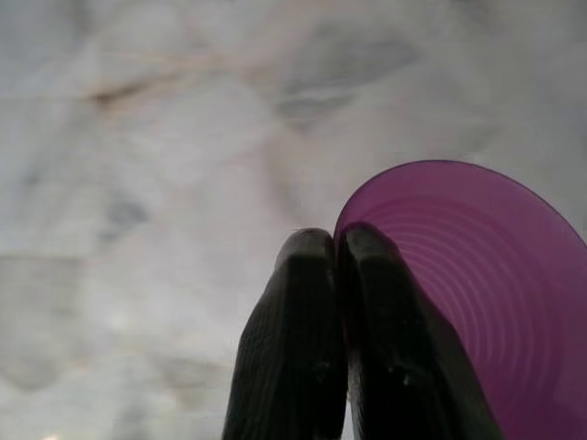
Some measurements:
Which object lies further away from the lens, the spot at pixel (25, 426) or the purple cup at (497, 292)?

spot at pixel (25, 426)

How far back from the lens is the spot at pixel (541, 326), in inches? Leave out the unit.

4.3

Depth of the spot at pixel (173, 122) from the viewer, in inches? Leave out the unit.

31.8

